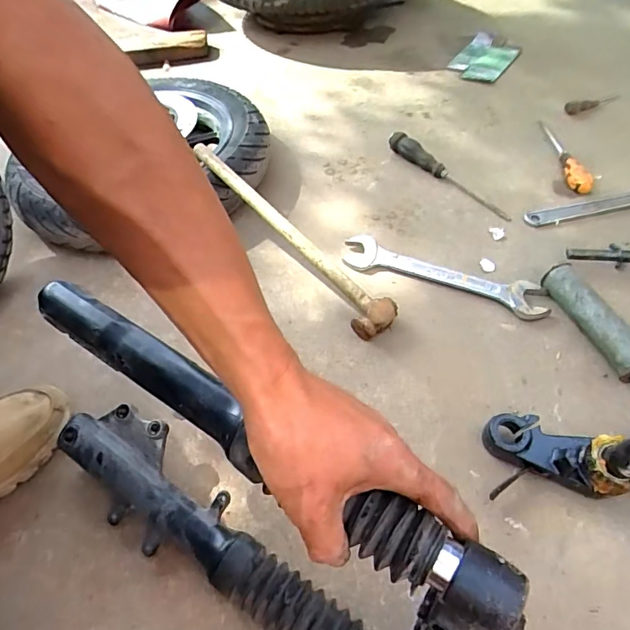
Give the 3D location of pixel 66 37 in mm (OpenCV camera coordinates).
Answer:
(-119, -133, 224)

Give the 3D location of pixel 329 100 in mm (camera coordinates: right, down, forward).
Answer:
(31, -455, 993)

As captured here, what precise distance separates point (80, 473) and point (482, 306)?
0.524m

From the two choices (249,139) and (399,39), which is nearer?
(249,139)

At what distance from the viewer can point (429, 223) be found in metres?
0.734

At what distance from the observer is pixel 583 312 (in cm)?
56.7

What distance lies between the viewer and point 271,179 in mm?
815

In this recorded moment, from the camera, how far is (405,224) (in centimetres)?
73.5

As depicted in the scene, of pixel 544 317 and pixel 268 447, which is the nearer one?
pixel 268 447

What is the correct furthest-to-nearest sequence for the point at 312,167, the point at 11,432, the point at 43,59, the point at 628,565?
the point at 312,167, the point at 11,432, the point at 628,565, the point at 43,59

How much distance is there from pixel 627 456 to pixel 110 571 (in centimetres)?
48.2

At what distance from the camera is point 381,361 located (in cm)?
58.0

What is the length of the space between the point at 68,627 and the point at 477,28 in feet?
4.498

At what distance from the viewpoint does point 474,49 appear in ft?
3.363

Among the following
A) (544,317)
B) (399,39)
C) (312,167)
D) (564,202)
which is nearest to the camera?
(544,317)

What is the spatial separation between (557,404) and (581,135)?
55.6cm

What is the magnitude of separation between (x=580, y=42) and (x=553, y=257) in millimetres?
662

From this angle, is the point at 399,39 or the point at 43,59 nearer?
the point at 43,59

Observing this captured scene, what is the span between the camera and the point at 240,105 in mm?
852

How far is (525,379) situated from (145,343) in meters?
0.427

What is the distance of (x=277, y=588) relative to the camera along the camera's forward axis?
1.283 ft

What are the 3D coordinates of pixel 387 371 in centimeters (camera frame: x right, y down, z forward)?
(8.8, 6.9, 57.1)

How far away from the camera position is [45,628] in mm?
433
